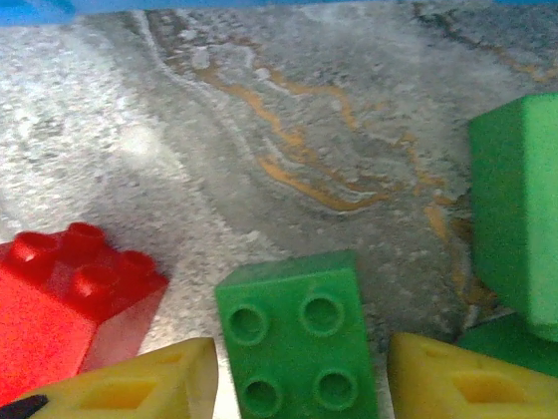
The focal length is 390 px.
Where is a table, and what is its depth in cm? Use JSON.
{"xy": [308, 117], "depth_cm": 9.8}
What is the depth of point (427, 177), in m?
0.096
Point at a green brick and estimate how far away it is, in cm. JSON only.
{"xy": [293, 327], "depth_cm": 7.9}
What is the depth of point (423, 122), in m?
0.095
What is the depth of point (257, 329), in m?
0.080
